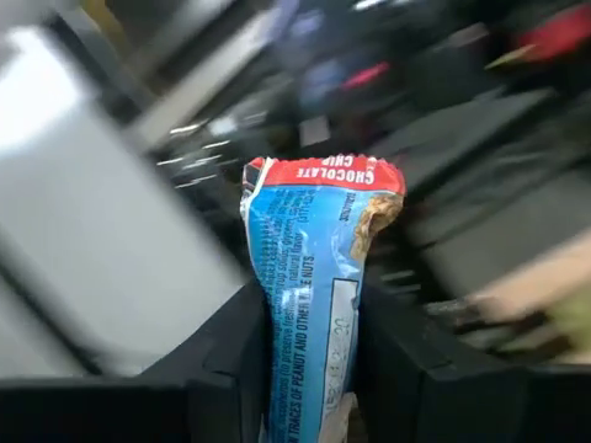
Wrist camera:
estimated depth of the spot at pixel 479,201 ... 273 cm
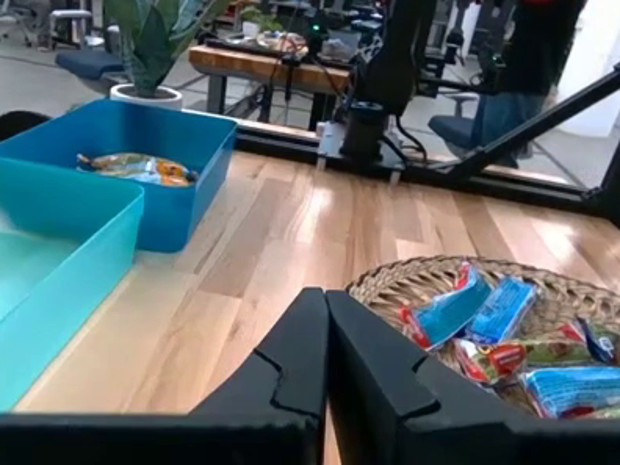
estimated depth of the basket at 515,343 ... 37 cm
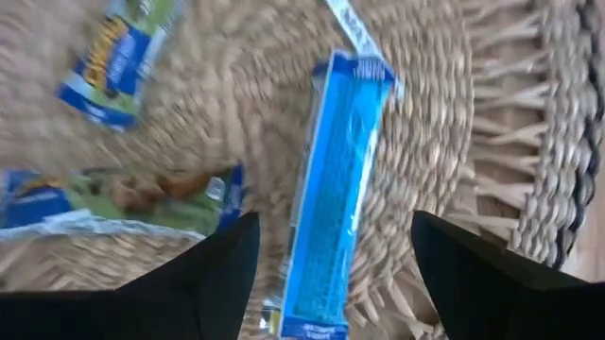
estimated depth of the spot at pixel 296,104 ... 16 cm
